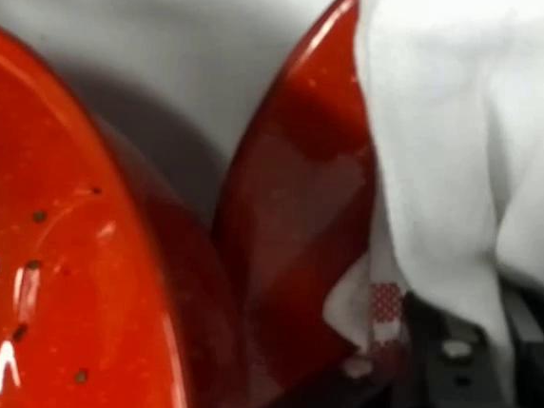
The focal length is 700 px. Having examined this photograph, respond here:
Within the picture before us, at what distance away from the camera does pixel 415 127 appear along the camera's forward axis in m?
0.139

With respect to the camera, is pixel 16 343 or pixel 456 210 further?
pixel 16 343

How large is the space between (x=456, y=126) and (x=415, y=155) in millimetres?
10

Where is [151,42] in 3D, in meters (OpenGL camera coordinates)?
(-0.030, 0.041, -0.185)

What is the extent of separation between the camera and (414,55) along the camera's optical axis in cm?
13.6

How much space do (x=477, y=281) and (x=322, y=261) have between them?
0.043 metres

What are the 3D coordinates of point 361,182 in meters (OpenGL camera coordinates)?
(0.022, 0.005, -0.165)

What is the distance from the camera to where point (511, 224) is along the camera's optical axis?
0.142m

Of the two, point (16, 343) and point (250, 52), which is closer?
point (250, 52)

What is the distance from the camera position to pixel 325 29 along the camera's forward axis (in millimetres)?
160

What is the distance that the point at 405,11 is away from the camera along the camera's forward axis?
0.444 feet

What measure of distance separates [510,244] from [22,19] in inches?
5.42

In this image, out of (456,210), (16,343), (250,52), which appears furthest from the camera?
(16,343)

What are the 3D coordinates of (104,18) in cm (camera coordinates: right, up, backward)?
(-4.2, 4.7, -18.6)

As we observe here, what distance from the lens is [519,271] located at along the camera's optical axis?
5.63 inches

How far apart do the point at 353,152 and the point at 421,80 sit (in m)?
0.032

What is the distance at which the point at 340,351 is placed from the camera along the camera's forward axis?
175 mm

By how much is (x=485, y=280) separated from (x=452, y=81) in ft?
0.136

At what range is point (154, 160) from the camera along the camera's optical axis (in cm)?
19.8

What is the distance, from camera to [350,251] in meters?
0.170

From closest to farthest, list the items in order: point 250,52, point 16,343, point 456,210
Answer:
point 456,210
point 250,52
point 16,343
